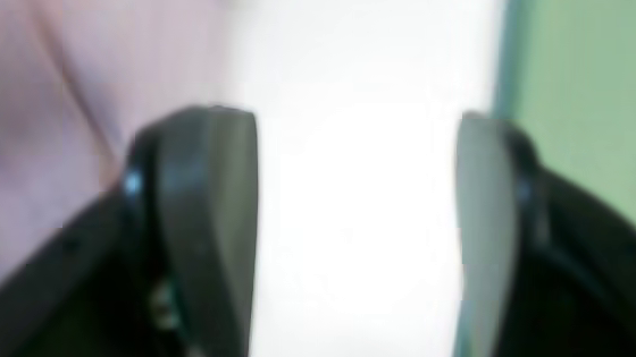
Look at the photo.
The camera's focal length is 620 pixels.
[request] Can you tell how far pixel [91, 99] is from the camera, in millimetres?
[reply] 182 mm or so.
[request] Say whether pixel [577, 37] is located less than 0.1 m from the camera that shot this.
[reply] No
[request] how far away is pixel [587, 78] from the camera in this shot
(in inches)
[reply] Looks like 9.8 in.
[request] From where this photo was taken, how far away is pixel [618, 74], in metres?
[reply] I'd estimate 0.256 m.
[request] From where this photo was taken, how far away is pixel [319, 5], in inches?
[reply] About 8.1 in from the camera.
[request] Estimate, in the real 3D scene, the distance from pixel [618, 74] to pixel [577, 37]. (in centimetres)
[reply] Around 2.8 cm, point to point.
